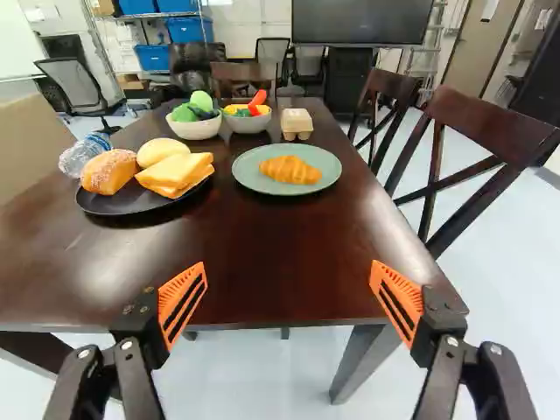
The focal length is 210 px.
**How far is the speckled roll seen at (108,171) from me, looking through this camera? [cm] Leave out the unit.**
40.1

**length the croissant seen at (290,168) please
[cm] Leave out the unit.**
13.3

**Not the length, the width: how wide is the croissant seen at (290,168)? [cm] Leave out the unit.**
6.0

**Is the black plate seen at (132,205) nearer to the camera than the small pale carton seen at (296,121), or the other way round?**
black plate

